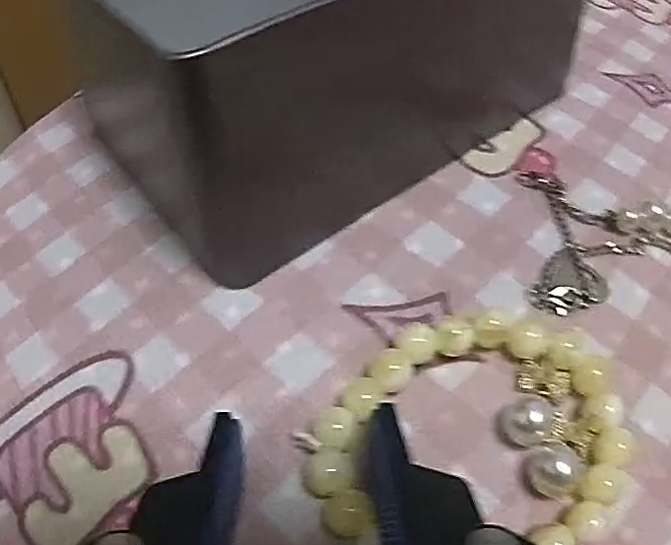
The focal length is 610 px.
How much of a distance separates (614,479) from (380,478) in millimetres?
58

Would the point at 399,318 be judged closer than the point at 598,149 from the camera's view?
Yes

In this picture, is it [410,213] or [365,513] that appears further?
[410,213]

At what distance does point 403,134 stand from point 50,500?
123mm

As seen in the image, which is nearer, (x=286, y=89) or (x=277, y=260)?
(x=286, y=89)

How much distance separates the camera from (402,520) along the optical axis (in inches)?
3.32

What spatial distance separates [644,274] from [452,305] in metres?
0.06

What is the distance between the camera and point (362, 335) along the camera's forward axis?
0.471 ft

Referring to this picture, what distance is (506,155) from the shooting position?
18.1cm

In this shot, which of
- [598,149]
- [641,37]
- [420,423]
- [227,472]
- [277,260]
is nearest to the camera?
[227,472]

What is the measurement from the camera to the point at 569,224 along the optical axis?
16.4cm

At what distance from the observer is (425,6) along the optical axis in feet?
0.41

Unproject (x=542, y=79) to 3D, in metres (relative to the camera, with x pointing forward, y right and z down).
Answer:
(0.184, 0.068, -0.063)

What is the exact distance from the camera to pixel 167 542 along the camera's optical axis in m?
0.08

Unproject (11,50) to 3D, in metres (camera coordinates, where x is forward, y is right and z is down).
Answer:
(0.795, -0.491, -0.345)

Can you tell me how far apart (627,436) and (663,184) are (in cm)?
9.0

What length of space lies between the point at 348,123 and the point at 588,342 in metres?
0.08

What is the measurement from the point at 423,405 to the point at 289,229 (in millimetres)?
53

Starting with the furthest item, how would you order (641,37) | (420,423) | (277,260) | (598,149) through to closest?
(641,37) > (598,149) > (277,260) > (420,423)

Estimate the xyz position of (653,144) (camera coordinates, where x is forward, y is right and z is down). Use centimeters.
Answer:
(18.5, 10.9, -4.4)

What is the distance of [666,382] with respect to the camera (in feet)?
0.44

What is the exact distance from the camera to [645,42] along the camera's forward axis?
22.5 cm

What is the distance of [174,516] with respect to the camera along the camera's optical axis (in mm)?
84
